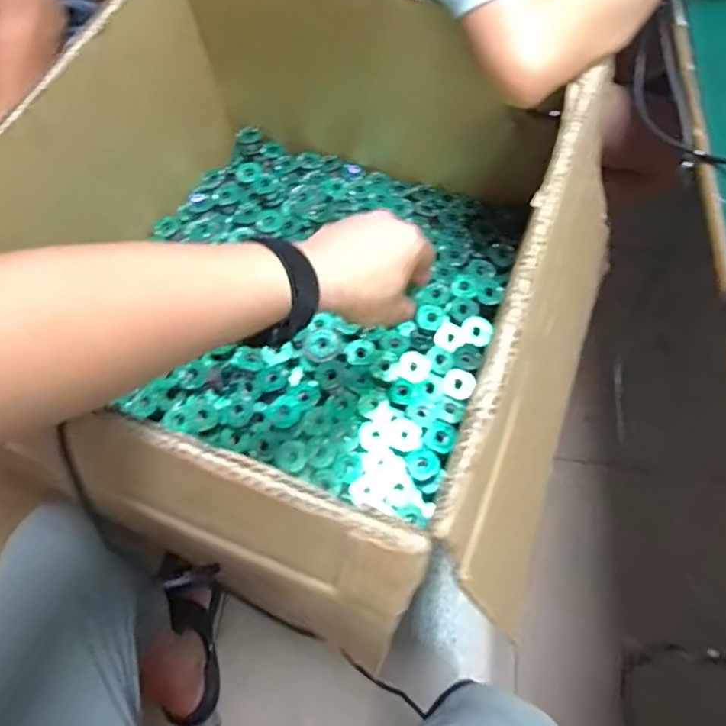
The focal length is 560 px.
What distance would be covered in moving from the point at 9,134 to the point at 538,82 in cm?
44.7

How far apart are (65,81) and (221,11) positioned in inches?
8.55

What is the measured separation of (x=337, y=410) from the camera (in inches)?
23.72

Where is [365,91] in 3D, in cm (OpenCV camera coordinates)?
(0.2, -32.8, 64.0)

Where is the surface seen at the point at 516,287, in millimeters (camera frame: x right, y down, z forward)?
(98, -51, 360)

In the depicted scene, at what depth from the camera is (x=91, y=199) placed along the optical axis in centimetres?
56.9

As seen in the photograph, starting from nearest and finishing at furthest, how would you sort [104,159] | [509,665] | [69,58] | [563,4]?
[563,4], [69,58], [104,159], [509,665]

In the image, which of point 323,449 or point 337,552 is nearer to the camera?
point 337,552

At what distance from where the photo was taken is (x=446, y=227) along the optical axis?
688 millimetres

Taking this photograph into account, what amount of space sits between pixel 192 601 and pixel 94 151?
0.71 meters

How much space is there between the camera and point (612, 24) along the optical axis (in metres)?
0.43

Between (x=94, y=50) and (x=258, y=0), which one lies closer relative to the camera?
(x=94, y=50)

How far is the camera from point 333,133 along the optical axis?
73.6cm

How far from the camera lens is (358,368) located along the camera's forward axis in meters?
0.61

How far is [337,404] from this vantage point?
1.985 ft

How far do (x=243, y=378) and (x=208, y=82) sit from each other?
36.0 centimetres

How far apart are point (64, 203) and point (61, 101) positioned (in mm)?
103

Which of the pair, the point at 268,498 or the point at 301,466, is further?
the point at 301,466

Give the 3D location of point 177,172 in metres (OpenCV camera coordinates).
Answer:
(-0.236, -0.242, 0.683)

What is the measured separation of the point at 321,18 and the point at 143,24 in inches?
7.10

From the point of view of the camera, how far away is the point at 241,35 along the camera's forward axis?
24.60 inches

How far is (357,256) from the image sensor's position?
1.201 feet

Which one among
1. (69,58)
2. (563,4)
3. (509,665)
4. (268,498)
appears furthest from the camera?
(509,665)
